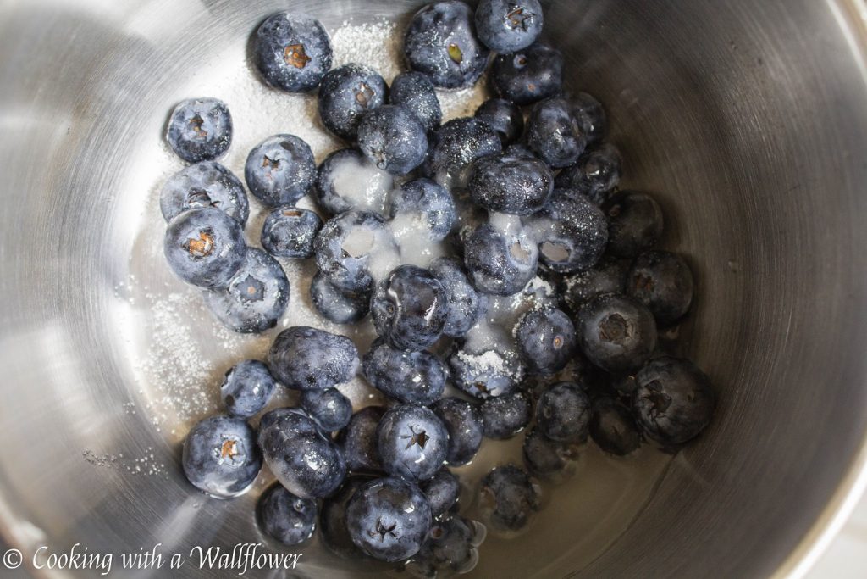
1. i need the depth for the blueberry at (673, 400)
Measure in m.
Somewhere near 0.161 m.
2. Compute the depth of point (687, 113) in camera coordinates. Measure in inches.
Depth: 6.8 in.
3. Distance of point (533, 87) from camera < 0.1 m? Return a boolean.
false
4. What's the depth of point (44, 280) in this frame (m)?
About 0.165 m.
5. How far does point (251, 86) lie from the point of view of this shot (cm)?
The camera is 19.2 cm from point (251, 86).
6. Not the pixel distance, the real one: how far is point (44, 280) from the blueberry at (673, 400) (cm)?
I get 12.3 cm.
